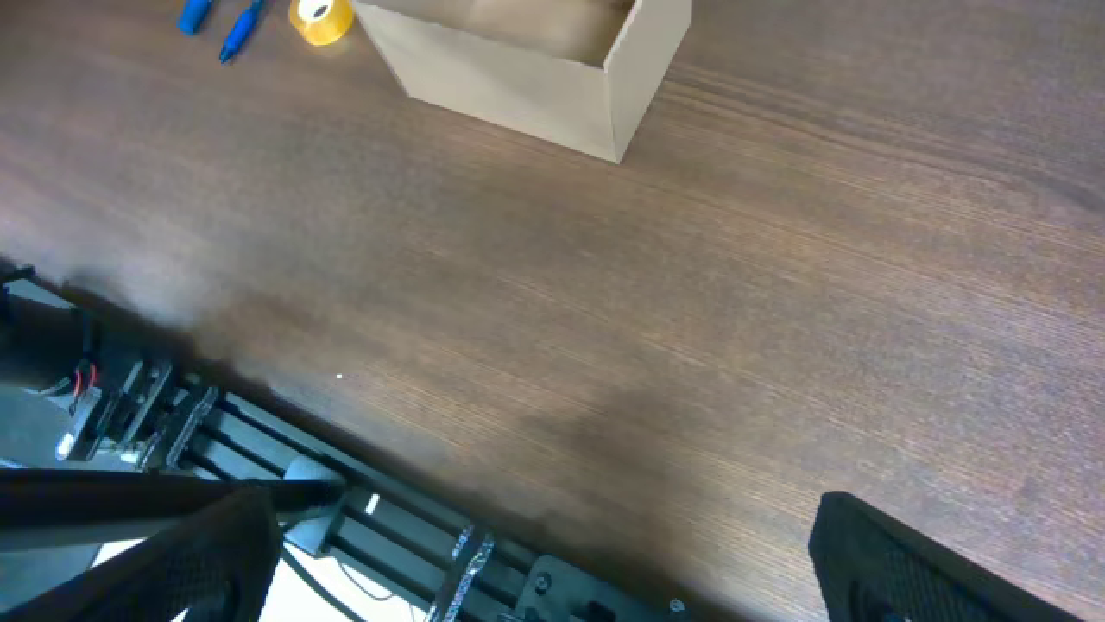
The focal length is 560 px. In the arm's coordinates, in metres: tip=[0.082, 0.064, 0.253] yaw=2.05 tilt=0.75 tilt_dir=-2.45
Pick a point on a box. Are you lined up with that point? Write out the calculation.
Box: at (543, 66)
Where the gripper would land, going straight down: (632, 490)
Error right in the picture ≈ -0.040 m
Error up in the picture ≈ 0.245 m
Picture right, in the arm's axes = (cos(yaw), sin(yaw)) = (cos(2.05), sin(2.05)) = (-0.461, 0.887)
Picture up, in the arm's axes = (-sin(yaw), cos(yaw)) = (-0.887, -0.461)
Move = error right * picture right + error up * picture up = -0.040 * (-0.461, 0.887) + 0.245 * (-0.887, -0.461) = (-0.199, -0.148) m
New position = tip + move = (0.082, 0.064) + (-0.199, -0.148) = (-0.117, -0.084) m
Distance to move = sqrt((-0.199)^2 + (-0.148)^2) = 0.248 m
Lined up (within 0.02 m)? 0.248 >= 0.02, so no
